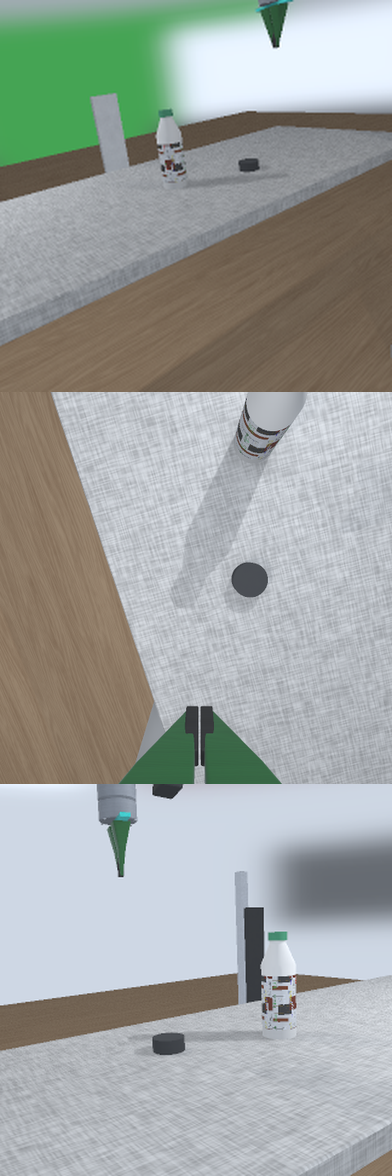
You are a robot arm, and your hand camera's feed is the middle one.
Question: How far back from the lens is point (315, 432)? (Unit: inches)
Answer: 14.2 inches

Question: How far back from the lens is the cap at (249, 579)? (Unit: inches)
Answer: 14.5 inches

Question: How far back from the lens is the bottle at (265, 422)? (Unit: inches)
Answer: 10.1 inches

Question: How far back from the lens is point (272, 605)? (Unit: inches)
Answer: 15.5 inches

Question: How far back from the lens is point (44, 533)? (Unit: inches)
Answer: 39.4 inches

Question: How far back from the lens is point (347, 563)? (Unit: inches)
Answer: 15.1 inches

